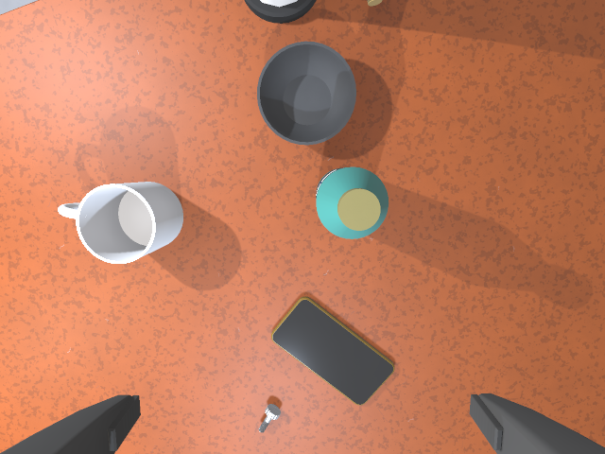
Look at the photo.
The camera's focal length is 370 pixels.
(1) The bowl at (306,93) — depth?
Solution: 41.5 centimeters.
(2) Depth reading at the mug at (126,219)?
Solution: 44.4 centimeters.
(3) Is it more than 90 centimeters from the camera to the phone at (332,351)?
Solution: No.
